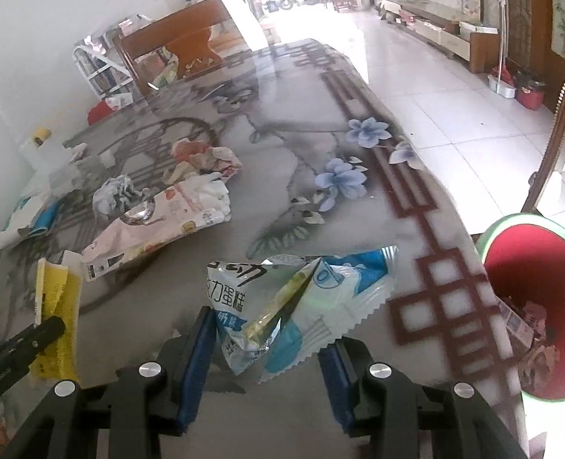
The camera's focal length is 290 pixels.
sensor-to-point [304, 196] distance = 293 millimeters.
shallower of point [260, 414] and point [237, 192] = Point [260, 414].
spatial distance point [392, 129] to point [260, 414] = 330 millimeters.
closer: point [366, 43] or point [392, 129] = Point [392, 129].
point [501, 155] range from camera = 1201 millimeters.
point [400, 25] distance from lens = 2602 millimeters.
Euclidean point [501, 155]–point [400, 25] = 2451 millimeters.
